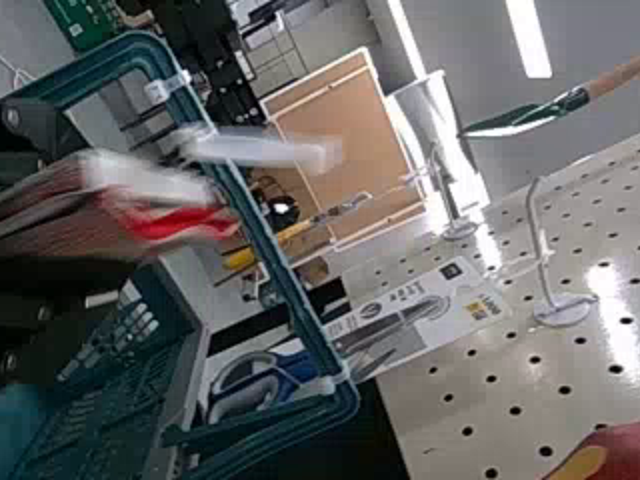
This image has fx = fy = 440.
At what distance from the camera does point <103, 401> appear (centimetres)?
Approximately 33.2 centimeters

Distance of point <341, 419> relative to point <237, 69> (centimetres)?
Approximately 24.1 centimeters

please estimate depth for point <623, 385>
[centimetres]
Approximately 23.7 centimeters

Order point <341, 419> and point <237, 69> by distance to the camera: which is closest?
Point <341, 419>

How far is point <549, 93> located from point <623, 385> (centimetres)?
Approximately 316.6 centimeters

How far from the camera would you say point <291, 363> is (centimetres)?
Approximately 29.3 centimeters

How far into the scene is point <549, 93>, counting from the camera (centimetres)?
Approximately 291.5 centimeters

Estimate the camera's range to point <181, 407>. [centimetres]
Approximately 27.2 centimeters

